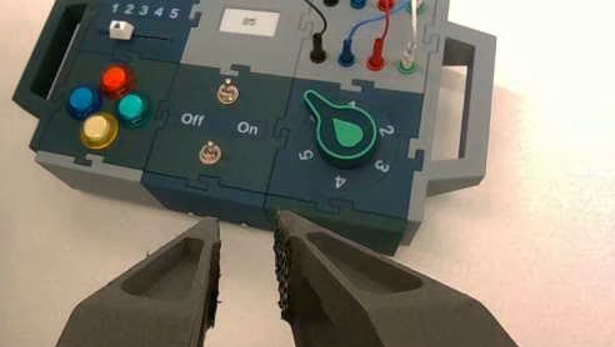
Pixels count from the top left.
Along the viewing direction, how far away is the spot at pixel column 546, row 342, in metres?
about 0.419 m
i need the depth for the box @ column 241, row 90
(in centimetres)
about 43.0 cm
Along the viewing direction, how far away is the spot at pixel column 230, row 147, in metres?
about 0.412 m
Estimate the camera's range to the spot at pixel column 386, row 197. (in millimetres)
about 392 mm
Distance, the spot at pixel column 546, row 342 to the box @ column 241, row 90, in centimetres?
about 29.0 cm
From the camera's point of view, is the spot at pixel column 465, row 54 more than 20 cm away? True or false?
true
